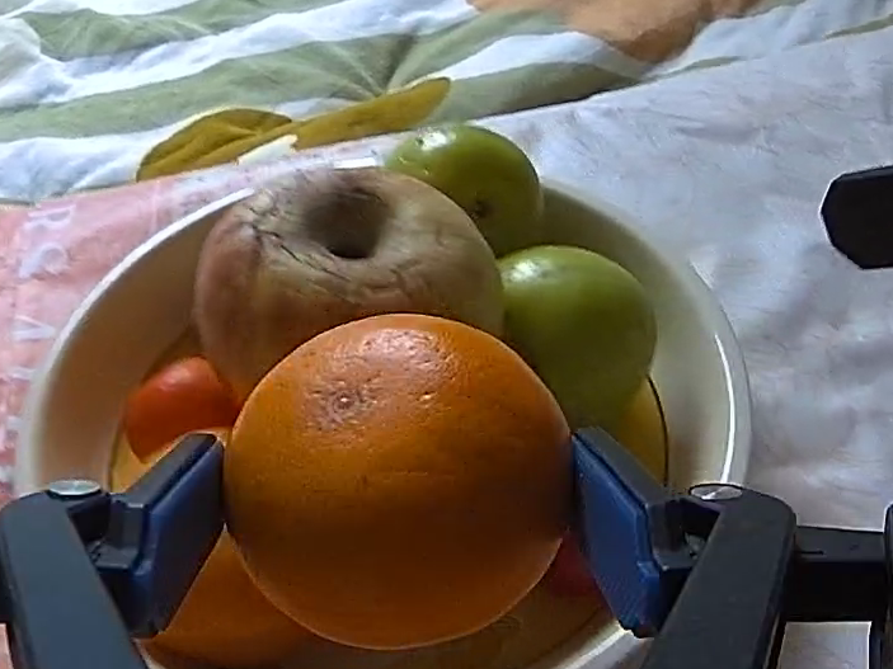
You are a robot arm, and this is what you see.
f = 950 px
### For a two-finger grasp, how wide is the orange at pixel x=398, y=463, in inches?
2.0 inches

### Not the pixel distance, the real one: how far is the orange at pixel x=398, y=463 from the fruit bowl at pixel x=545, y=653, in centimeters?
10.2 centimeters

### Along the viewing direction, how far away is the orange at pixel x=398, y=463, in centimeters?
12.7 centimeters

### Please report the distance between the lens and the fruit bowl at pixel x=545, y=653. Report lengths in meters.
0.199 meters

